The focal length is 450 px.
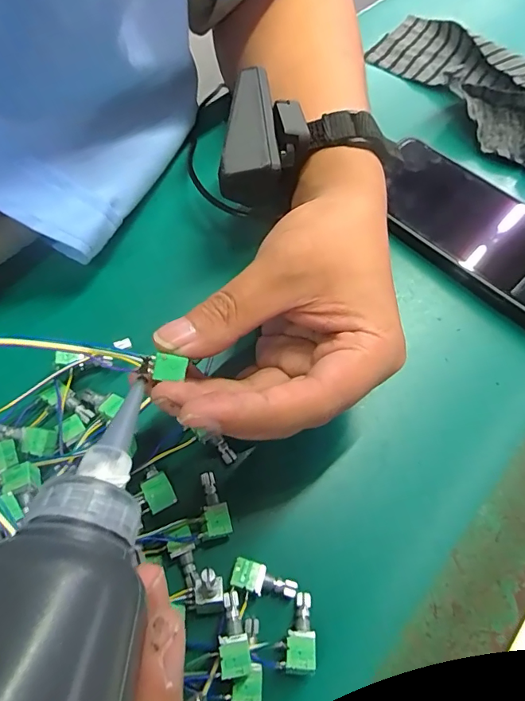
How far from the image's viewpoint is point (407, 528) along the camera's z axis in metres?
0.217

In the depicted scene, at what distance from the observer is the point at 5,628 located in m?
0.093

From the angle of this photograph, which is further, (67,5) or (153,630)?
(67,5)

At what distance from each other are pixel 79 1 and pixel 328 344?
0.574 feet

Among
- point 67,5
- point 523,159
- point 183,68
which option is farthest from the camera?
point 523,159

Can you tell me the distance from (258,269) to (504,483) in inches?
6.51

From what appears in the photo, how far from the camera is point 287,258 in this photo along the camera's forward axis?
18.4 cm

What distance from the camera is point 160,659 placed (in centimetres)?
10.9

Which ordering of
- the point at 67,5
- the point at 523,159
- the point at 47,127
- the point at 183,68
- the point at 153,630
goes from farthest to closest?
the point at 523,159 → the point at 183,68 → the point at 47,127 → the point at 67,5 → the point at 153,630

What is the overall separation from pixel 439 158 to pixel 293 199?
134 millimetres

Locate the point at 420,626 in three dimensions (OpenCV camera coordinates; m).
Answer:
(0.069, 0.121, 0.198)

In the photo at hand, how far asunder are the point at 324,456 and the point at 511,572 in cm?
10.0

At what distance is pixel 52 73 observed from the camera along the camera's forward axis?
0.201 metres

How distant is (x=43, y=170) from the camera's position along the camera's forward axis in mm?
225

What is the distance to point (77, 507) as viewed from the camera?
0.385 ft

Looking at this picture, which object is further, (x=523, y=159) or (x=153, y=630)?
(x=523, y=159)

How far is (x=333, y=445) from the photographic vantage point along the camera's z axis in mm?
234

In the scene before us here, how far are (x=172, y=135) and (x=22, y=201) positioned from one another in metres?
0.118

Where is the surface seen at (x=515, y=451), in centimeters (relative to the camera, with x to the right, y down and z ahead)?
(13.2, 5.3, 23.5)

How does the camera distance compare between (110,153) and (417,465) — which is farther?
(110,153)

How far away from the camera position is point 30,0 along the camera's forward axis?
0.582 feet

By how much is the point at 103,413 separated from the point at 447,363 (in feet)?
0.616

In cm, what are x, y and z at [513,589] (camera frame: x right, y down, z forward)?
(11.5, 11.0, 20.7)
